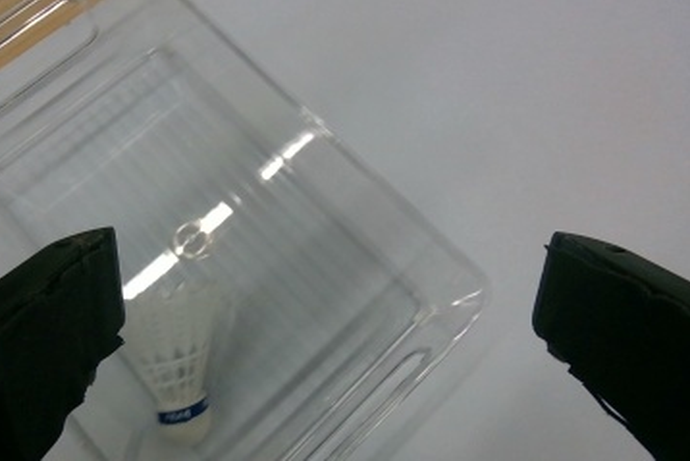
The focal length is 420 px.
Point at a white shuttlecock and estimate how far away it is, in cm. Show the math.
Pixel: (170, 321)
Endpoints: (129, 356), (208, 364)
Size in the image = √((208 − 129)² + (364 − 356)²) = 79 px
Physical size ≈ 4.5 cm
Depth = focal length × physical size / size in the image = 420 × 4.5 / 79 = 23.9 cm
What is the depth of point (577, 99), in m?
0.276
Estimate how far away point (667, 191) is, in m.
0.258
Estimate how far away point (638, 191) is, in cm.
25.8
